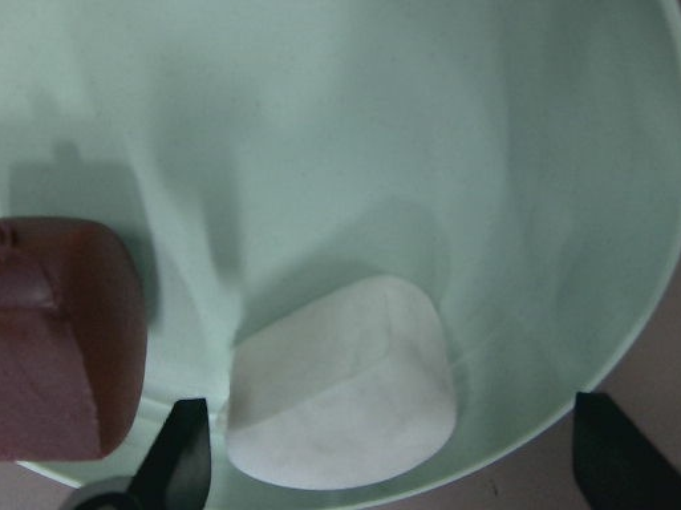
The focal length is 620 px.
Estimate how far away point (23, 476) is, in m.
0.216
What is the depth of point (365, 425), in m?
0.145
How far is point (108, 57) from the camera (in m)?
0.138
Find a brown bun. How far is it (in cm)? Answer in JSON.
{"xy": [37, 339], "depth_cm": 12.6}
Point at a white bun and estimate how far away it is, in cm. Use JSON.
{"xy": [344, 385], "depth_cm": 14.1}
